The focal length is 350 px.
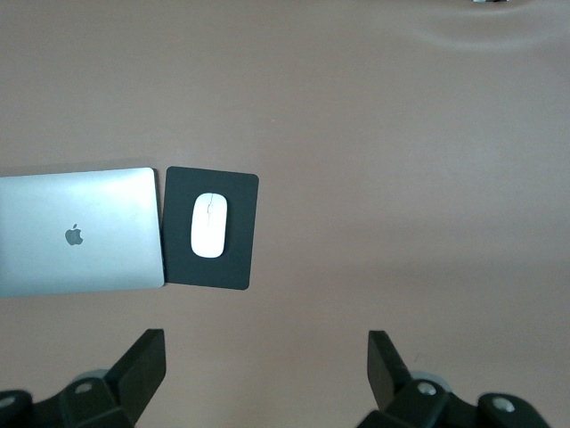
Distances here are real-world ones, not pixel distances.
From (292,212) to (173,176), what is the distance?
220 millimetres

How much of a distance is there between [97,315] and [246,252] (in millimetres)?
294

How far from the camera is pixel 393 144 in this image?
612 millimetres

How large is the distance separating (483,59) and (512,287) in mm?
416

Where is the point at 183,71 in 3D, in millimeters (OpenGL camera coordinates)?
(-182, 253, -596)

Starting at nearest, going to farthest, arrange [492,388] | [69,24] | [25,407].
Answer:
[25,407] < [69,24] < [492,388]

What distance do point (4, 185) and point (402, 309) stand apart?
0.733 m

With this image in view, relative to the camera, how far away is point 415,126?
2.003 feet

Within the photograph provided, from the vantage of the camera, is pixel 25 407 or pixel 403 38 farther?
pixel 403 38

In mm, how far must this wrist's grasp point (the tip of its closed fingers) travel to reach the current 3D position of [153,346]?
52

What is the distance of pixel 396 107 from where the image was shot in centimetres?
60.8

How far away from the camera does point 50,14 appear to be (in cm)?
58.5

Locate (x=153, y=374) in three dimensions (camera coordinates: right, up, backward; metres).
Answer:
(-0.055, -0.064, -0.139)

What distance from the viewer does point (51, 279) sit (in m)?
0.605

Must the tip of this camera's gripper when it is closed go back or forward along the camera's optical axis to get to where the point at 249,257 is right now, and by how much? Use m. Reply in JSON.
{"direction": "forward", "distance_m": 0.455}

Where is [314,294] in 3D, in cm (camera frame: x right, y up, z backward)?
(4.9, -13.9, -62.7)

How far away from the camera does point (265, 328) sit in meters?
0.629

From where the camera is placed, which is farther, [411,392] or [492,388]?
[492,388]

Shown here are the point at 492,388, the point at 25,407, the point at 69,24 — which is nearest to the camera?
the point at 25,407

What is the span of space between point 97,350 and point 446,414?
685mm

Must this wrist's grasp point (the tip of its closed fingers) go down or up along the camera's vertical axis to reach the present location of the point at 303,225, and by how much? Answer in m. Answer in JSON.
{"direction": "up", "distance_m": 0.049}

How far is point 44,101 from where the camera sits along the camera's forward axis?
23.38 inches

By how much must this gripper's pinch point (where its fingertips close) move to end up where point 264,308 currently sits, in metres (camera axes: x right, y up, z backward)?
(-0.033, -0.103, -0.463)

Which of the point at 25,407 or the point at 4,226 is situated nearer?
the point at 25,407

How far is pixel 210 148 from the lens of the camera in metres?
0.606

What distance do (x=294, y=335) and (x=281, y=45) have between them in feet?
1.691

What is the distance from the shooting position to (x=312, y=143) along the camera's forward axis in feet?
1.997
